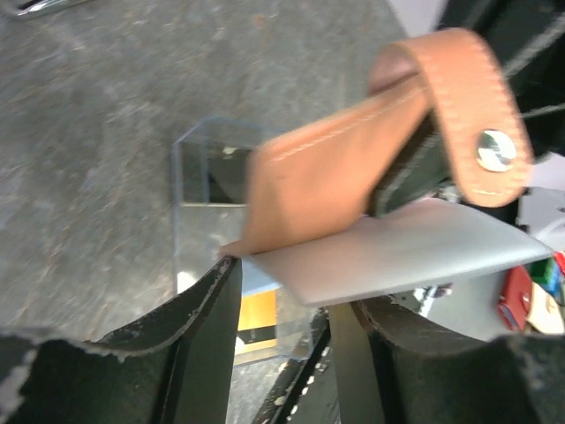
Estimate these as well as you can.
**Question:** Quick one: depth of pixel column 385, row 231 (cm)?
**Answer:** It's roughly 12 cm from the lens.

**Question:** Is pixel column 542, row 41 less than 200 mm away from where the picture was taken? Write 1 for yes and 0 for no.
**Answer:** 1

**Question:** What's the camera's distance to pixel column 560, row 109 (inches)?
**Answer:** Estimated at 5 in.

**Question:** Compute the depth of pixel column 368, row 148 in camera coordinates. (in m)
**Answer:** Looks like 0.11 m.

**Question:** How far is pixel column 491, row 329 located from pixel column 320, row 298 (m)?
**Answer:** roughly 0.65 m

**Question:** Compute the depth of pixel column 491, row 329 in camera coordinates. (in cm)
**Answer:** Around 63 cm.

